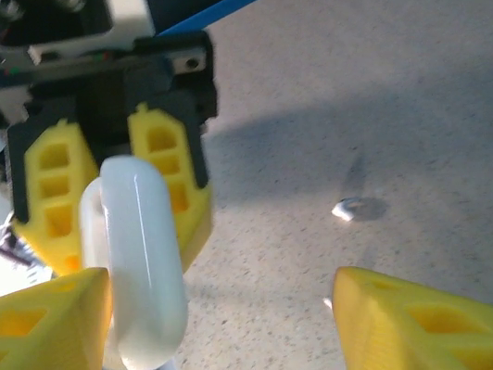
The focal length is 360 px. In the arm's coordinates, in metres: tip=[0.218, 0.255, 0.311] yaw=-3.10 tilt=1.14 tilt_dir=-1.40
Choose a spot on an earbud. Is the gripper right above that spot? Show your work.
Earbud: pixel (344, 210)
Spot straight below the gripper: below the image
Offset right in the image: about 0.061 m
Offset up in the image: about 0.165 m
Image right, in the arm's axes = (cos(yaw), sin(yaw)) = (cos(-3.10), sin(-3.10)) = (-0.999, -0.042)
Image up, in the arm's axes = (-sin(yaw), cos(yaw)) = (0.042, -0.999)
Move = offset right * image right + offset up * image up = 0.061 * (-0.999, -0.042) + 0.165 * (0.042, -0.999) = (-0.054, -0.167) m
Target = tip + move = (0.218, 0.255) + (-0.054, -0.167) = (0.164, 0.088) m
Distance to move = sqrt((-0.054)^2 + (-0.167)^2) = 0.176 m
Lined up (within 0.02 m)? 0.176 >= 0.02, so no
